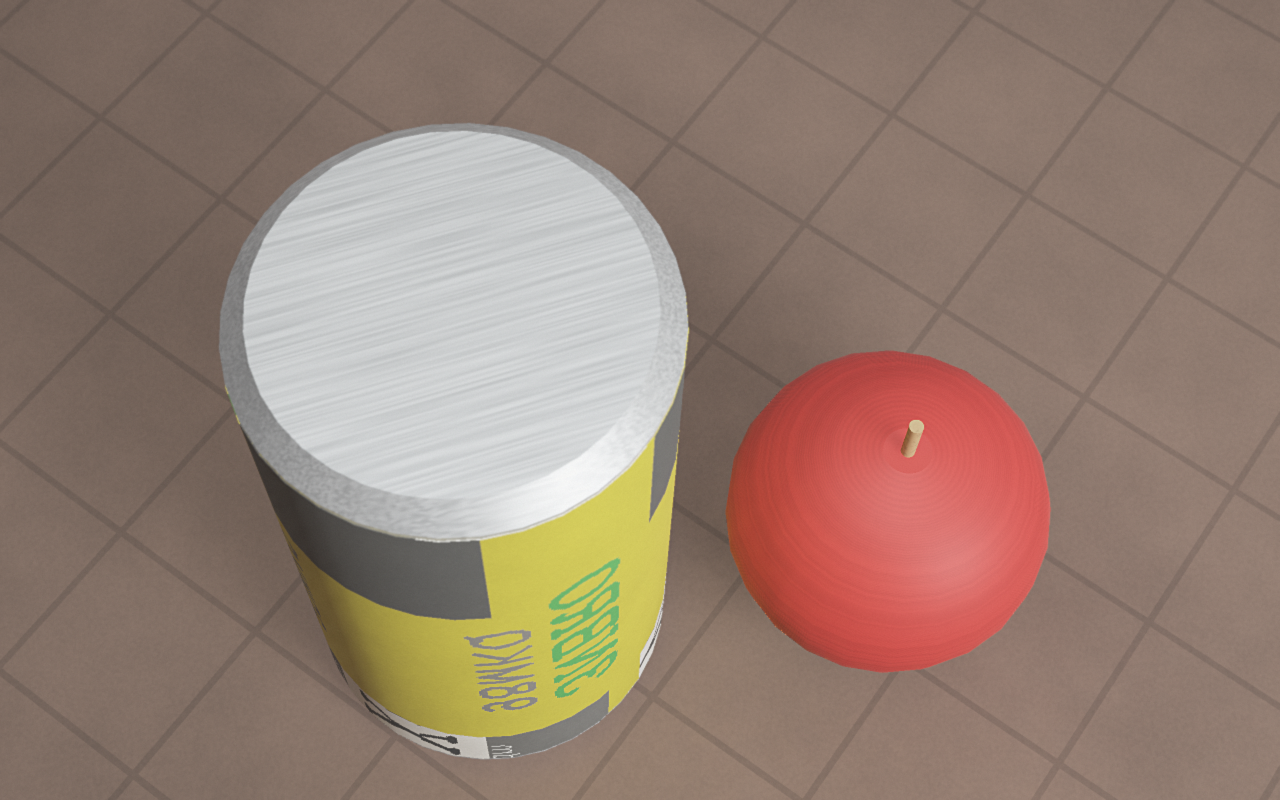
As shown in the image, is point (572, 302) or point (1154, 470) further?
point (1154, 470)

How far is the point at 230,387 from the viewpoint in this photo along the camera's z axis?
0.875 feet

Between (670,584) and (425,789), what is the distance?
2.44 inches

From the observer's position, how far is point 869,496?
0.332 metres

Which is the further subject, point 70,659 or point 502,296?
point 70,659

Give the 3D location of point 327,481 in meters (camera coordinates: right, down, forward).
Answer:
(-0.042, 0.011, 0.259)

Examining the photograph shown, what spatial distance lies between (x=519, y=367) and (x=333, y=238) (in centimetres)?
3.4

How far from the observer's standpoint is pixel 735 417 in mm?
397

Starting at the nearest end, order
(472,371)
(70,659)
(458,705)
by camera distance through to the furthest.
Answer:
1. (472,371)
2. (458,705)
3. (70,659)

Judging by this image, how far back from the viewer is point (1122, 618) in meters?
0.380

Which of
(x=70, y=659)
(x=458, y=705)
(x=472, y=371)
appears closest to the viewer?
(x=472, y=371)

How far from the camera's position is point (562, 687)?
1.086 feet

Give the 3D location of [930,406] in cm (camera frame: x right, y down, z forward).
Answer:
(5.1, 0.1, 34.0)

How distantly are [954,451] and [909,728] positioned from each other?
2.52 inches

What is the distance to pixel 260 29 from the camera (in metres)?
0.436

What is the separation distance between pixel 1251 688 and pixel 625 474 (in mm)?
169

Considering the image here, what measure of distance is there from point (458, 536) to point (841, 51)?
215mm

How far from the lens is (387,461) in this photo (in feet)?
0.849

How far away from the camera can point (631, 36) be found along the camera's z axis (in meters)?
0.437

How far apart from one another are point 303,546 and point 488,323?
0.159ft

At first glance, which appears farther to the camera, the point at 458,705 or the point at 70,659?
the point at 70,659

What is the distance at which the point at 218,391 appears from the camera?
397mm

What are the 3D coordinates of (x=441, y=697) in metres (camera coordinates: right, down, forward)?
(-0.034, 0.050, 0.327)
